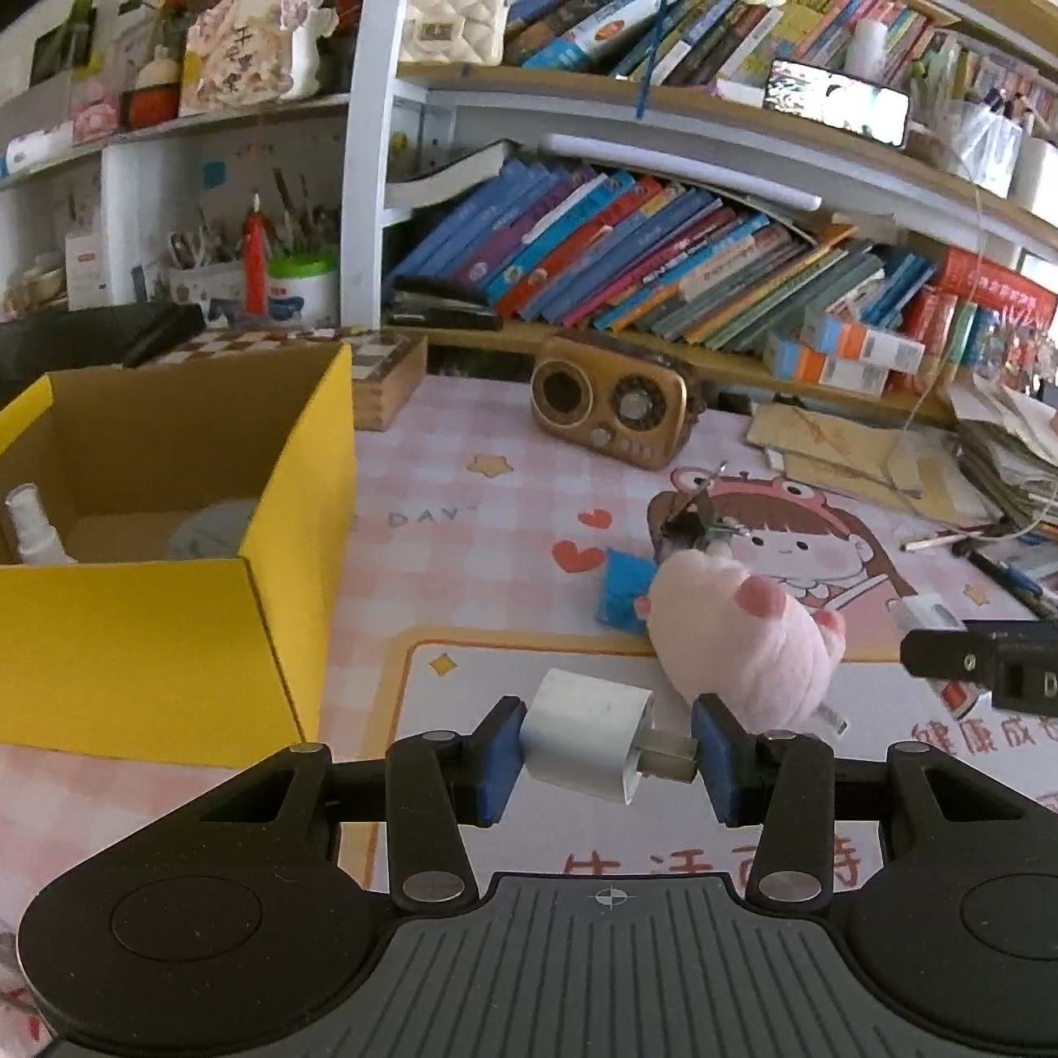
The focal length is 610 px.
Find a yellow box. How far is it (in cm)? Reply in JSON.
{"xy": [165, 644], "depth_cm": 17.1}
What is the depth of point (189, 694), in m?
0.19
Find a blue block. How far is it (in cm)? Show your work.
Position in the image: (625, 587)
Edges: (616, 629), (633, 554)
Apparent size = √((633 − 616)² + (629 − 554)²) = 77 px
Actual size ≈ 4.4 cm
Depth = focal length × actual size ÷ apparent size = 610 × 4.4 ÷ 77 = 34.9 cm
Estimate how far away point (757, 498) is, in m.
0.48
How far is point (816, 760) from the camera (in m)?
0.09
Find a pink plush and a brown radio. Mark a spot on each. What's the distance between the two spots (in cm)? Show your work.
Pink plush: at (735, 644), depth ≈ 24.7 cm
Brown radio: at (609, 412), depth ≈ 47.4 cm
Gap across the image ≈ 16.2 cm
Depth gap = 47.4 − 24.7 = 22.7 cm
Distance = √(gap across the image² + depth gap²) = √(16.2² + 22.7²) = 27.9 cm
